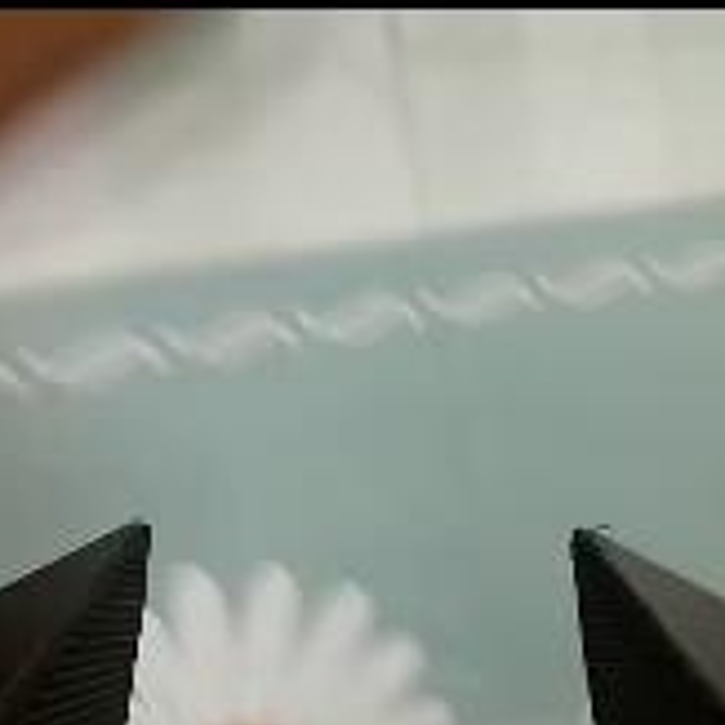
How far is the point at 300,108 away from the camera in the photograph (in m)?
0.272

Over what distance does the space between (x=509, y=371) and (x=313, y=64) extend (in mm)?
95

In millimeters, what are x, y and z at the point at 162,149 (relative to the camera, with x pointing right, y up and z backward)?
(-49, 52, -262)

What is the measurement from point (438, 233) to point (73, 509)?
0.382 ft

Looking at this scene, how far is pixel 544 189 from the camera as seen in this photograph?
0.292m

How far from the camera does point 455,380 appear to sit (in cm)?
28.5

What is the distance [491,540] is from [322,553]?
47 millimetres

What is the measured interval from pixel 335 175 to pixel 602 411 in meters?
0.098

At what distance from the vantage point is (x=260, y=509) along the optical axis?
0.271m

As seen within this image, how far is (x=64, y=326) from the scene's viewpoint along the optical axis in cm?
25.7

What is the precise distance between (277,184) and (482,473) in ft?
0.307

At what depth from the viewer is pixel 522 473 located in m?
0.291

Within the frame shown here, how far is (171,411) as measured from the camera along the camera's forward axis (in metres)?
0.265

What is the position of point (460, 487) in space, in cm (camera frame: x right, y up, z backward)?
(2.6, -3.3, -28.6)

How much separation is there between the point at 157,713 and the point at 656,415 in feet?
0.516

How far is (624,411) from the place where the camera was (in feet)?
0.981

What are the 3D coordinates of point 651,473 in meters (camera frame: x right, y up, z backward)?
(0.082, -0.032, -0.301)

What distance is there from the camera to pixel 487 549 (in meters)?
0.287
